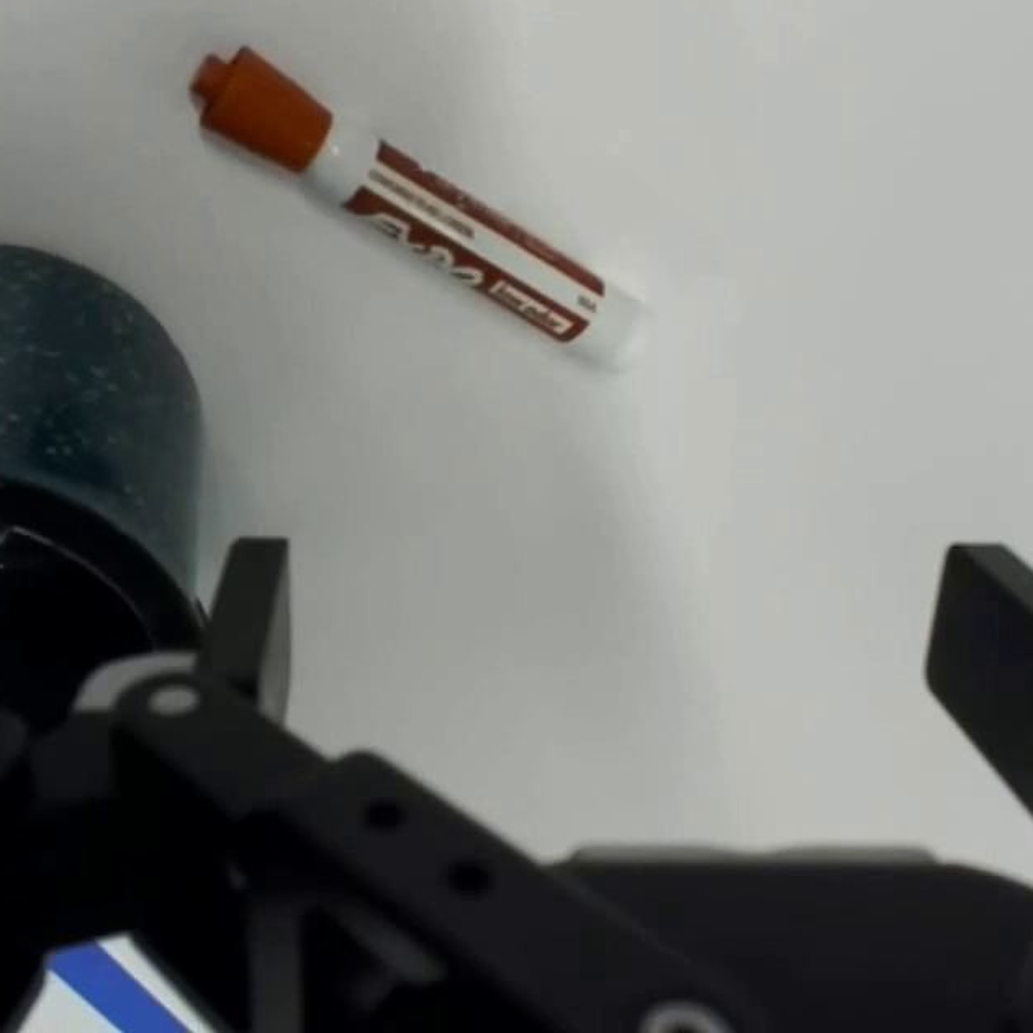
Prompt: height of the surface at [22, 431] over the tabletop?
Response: Its height is 2.9 inches.

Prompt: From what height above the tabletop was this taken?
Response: It's 10.0 inches up.

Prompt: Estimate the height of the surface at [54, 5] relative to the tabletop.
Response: It's 0.0 inches up.

